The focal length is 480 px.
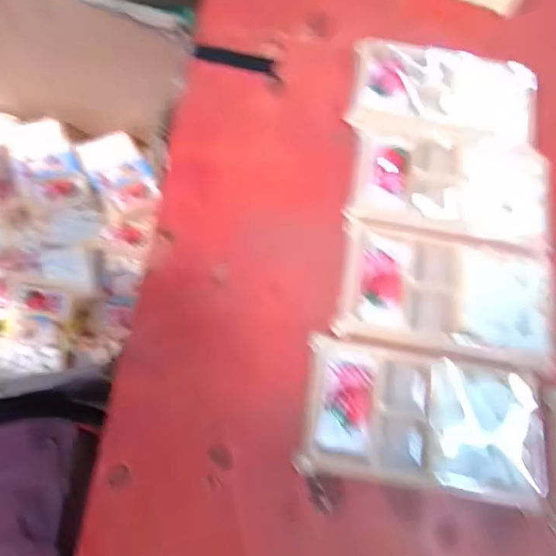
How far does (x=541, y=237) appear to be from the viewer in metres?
0.322

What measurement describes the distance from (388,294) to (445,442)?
0.092 meters

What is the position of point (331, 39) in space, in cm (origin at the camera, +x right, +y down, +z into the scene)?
(4.3, -19.3, 39.1)

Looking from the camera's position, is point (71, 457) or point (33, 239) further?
point (33, 239)

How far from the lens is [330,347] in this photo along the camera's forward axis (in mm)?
291

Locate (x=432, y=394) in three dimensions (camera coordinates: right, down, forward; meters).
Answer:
(0.090, 0.068, 0.279)

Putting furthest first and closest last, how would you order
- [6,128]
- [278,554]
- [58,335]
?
[6,128], [58,335], [278,554]

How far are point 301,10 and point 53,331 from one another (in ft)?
1.389

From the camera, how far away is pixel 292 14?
39.2 cm

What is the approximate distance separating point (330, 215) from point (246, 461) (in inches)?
6.63

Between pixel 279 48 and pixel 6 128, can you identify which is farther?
pixel 6 128

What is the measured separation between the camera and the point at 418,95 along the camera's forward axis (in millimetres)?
362

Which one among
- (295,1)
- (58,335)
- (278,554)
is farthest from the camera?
(58,335)

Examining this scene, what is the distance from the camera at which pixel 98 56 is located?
0.526 m

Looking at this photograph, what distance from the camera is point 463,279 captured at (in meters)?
0.309

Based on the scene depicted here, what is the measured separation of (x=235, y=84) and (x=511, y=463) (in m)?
0.316

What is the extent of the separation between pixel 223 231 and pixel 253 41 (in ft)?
0.555

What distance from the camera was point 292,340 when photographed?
293mm

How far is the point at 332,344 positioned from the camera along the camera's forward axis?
0.957ft

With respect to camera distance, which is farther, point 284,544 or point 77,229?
point 77,229

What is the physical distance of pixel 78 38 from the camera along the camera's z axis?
511 mm

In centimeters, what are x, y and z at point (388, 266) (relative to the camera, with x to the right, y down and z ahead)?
(7.1, -0.7, 30.9)

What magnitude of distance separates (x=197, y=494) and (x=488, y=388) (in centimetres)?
17.9
